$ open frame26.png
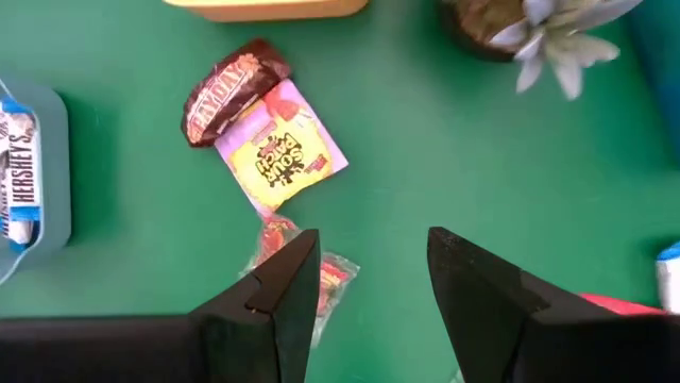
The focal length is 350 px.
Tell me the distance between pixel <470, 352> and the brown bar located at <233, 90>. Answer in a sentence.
The brown bar located at <233, 90> lies at a distance from pixel <470, 352> of about 22.8 cm.
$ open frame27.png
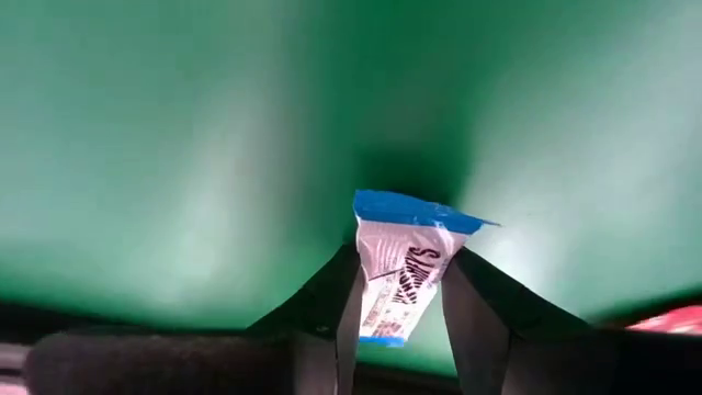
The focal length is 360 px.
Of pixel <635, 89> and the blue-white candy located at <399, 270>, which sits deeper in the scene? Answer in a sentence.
Ranking pixel <635, 89> and the blue-white candy located at <399, 270> by depth, the farther comes out as the blue-white candy located at <399, 270>.
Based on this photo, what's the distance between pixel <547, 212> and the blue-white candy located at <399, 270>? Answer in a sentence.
The 3D distance between pixel <547, 212> and the blue-white candy located at <399, 270> comes to 4.5 cm.
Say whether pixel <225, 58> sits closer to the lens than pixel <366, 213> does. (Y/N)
Y.
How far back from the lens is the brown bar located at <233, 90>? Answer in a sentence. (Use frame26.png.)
The camera sees the brown bar located at <233, 90> at a depth of 24.8 cm.
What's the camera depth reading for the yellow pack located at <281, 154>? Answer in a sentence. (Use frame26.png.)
The yellow pack located at <281, 154> is at a depth of 26.5 cm.
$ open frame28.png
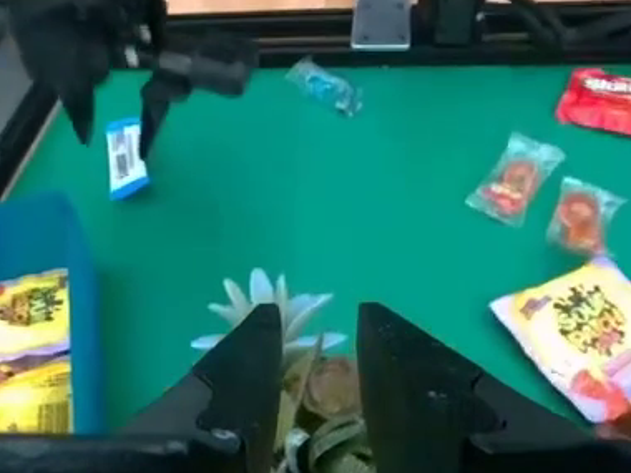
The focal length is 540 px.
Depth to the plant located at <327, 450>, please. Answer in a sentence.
The depth at the plant located at <327, 450> is 18.9 cm.
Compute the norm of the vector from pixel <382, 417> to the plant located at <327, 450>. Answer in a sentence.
The actual distance between pixel <382, 417> and the plant located at <327, 450> is close to 11.2 cm.
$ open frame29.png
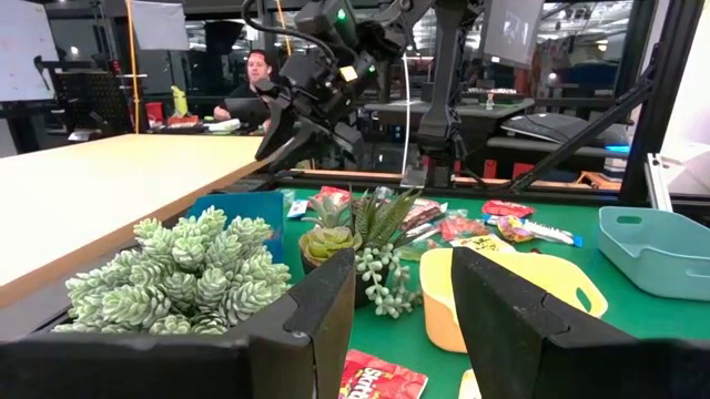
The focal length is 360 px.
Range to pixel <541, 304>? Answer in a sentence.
From the viewpoint of this photo, pixel <541, 304> is 6.8 cm away.
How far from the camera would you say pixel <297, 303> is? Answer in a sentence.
The distance between the lens and pixel <297, 303> is 7.0 cm.
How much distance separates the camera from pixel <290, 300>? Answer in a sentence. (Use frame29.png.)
Pixel <290, 300> lies at roughly 7.1 cm from the camera.
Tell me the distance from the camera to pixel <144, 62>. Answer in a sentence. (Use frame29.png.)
Pixel <144, 62> lies at roughly 322.6 cm from the camera.
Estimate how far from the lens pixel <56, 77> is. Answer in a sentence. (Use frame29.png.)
The estimated depth of pixel <56, 77> from the camera is 209.7 cm.
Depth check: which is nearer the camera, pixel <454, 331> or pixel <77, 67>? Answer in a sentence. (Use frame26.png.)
Between pixel <454, 331> and pixel <77, 67>, the one more in the foreground is pixel <454, 331>.
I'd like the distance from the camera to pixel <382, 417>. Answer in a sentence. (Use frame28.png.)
Relative to the camera, pixel <382, 417> sits at a depth of 8.7 cm.
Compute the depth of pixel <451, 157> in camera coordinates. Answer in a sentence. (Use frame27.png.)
From the lens, pixel <451, 157> is about 8.5 cm away.
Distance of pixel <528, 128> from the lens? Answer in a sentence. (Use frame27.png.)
Pixel <528, 128> lies at roughly 7.8 cm from the camera.
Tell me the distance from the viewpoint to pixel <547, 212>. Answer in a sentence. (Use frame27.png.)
Pixel <547, 212> lies at roughly 9.9 cm from the camera.
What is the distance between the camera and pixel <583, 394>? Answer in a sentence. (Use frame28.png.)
The camera is separated from pixel <583, 394> by 29.5 cm.
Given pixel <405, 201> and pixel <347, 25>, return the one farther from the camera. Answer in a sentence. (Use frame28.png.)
Of pixel <405, 201> and pixel <347, 25>, the one sitting further away is pixel <347, 25>.
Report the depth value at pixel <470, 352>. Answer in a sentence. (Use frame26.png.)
Measured from the camera, pixel <470, 352> is 7.9 cm away.
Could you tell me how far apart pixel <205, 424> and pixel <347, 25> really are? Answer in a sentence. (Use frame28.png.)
Measured in 3D, the distance from pixel <205, 424> to pixel <347, 25> is 50.5 cm.
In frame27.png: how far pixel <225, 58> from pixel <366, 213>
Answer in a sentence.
Pixel <225, 58> and pixel <366, 213> are 4.6 cm apart.
